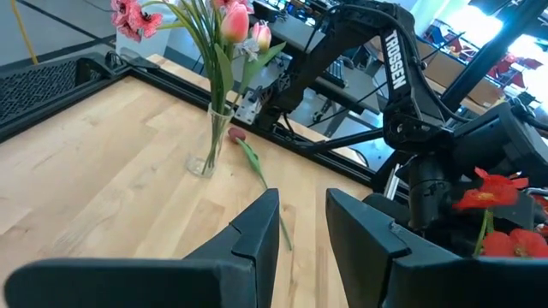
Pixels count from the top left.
Ignoring sideways offset, the long green leaf at pixel (225, 65) is ahead of the fingertips along the gripper's axis by 0.298 metres.
The in-plane displacement between the gripper axis and the long green leaf at pixel (225, 65) amounts to 0.080 metres to the left and 0.044 metres up.
Relative to the gripper, the pink tulip bud at pixel (235, 26) is on the left.
The approach-axis offset between the TCP and the pink tulip bud at pixel (235, 26) is 0.256 metres.
